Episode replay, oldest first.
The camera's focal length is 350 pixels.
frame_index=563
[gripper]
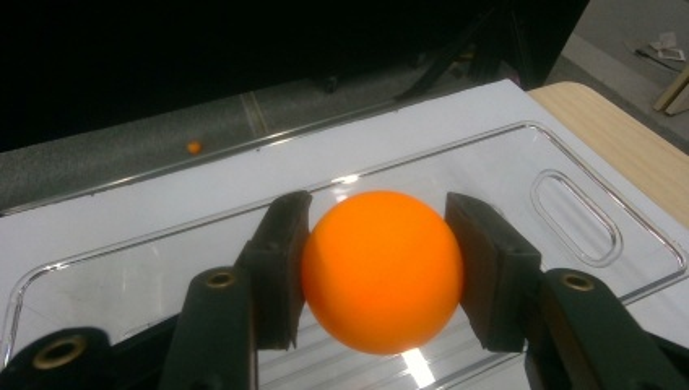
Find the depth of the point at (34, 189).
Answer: Approximately 1.082 metres
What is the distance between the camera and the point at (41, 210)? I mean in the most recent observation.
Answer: Approximately 0.247 metres
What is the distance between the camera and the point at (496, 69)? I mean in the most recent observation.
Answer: Approximately 1.321 metres
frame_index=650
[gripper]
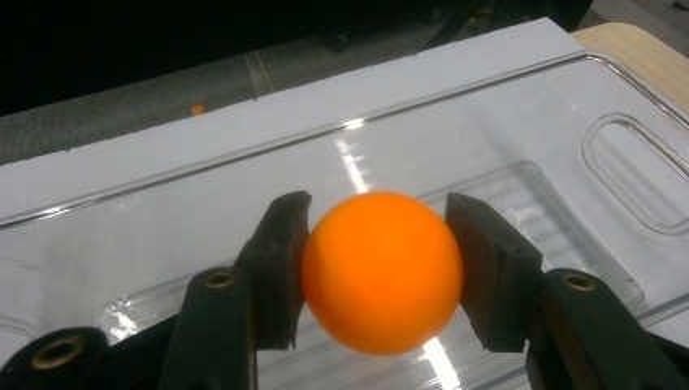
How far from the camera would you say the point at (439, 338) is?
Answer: Approximately 0.158 metres
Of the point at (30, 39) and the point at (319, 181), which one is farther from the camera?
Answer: The point at (30, 39)
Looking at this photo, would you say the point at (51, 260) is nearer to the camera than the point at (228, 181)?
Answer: Yes
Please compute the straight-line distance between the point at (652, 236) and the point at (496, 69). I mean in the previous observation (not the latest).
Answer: Approximately 1.341 metres
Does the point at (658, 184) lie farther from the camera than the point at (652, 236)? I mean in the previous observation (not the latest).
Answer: Yes
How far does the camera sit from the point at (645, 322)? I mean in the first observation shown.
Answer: Approximately 0.198 metres
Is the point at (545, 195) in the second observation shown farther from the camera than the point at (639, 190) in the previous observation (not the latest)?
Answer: No
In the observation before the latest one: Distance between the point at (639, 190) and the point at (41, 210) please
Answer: Approximately 0.433 metres
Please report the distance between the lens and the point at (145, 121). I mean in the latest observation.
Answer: Approximately 1.116 metres
